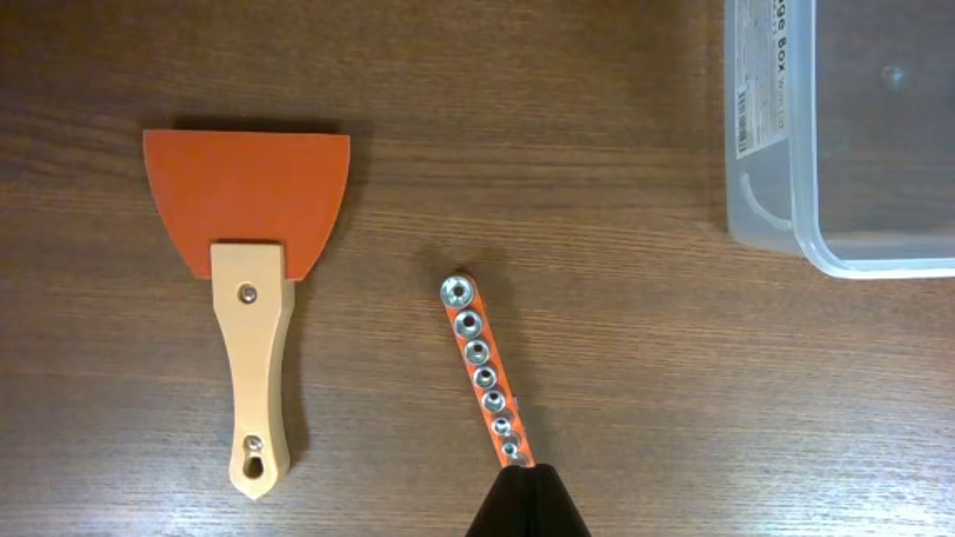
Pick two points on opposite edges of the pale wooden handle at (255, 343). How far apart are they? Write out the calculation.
Actual size ≈ 12.6 cm
Opposite edges: (250, 243), (264, 493)
Size in the image = √((264 − 250)² + (493 − 243)²) = 250 px
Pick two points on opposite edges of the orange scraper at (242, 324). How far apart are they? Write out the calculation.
Actual size ≈ 17.6 cm
Opposite edges: (238, 487), (247, 132)
Size in the image = √((247 − 238)² + (487 − 132)²) = 355 px
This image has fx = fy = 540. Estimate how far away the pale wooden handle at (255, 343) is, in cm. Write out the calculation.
Distance from the camera = focal length × actual size / size in the image = 540 × 12.6 / 250 = 27.2 cm
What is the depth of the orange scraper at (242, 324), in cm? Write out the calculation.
Distance from the camera = focal length × actual size / size in the image = 540 × 17.6 / 355 = 26.8 cm
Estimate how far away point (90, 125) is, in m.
0.268
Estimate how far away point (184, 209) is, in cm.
25.9
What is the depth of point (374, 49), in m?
0.266
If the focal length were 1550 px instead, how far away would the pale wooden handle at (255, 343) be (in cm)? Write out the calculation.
Distance from the camera = focal length × actual size / size in the image = 1550 × 12.6 / 250 = 78.1 cm
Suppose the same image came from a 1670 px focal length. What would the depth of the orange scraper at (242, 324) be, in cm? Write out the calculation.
Distance from the camera = focal length × actual size / size in the image = 1670 × 17.6 / 355 = 82.8 cm
